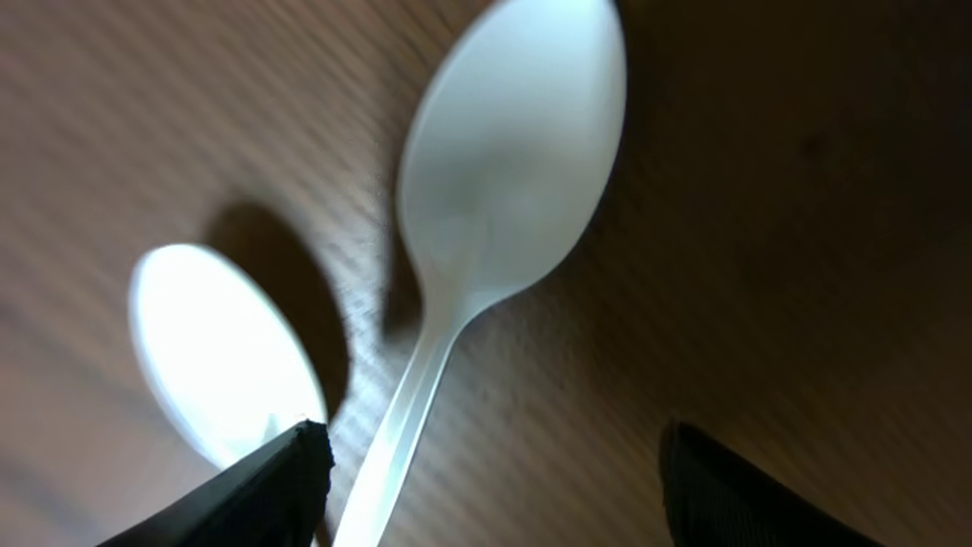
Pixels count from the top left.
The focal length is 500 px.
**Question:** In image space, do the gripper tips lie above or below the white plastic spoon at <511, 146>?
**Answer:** The gripper tips appear below the white plastic spoon at <511, 146> in the image.

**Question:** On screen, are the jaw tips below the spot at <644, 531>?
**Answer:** No.

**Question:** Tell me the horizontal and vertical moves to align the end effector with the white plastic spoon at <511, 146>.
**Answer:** Jog 0 centimetres to the right and 5 centimetres up.

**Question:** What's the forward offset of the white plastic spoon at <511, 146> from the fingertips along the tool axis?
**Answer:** Approx. 2 centimetres.

